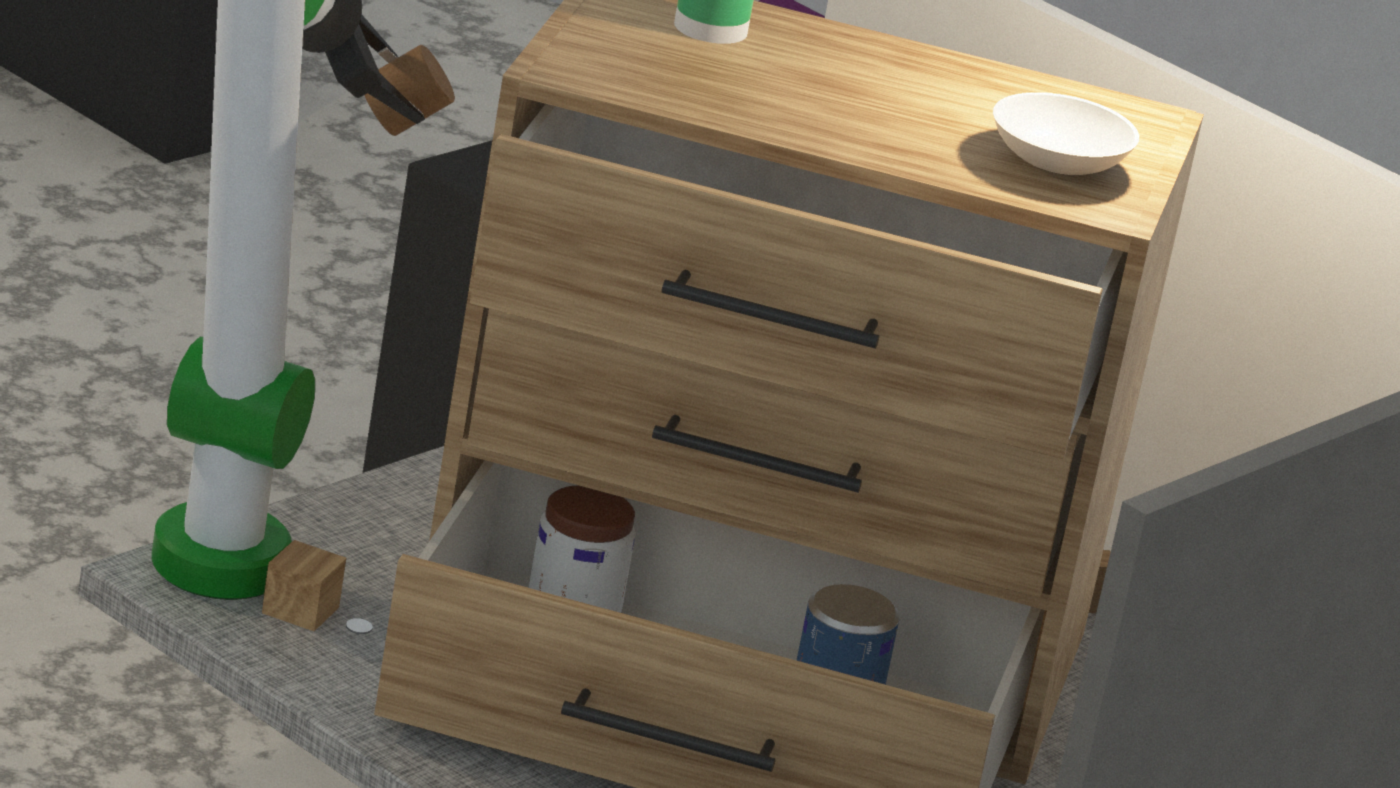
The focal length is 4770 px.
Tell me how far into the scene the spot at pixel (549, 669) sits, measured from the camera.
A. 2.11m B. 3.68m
B.
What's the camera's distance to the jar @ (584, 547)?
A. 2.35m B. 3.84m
B.
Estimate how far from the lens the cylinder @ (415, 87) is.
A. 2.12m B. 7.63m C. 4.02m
C.
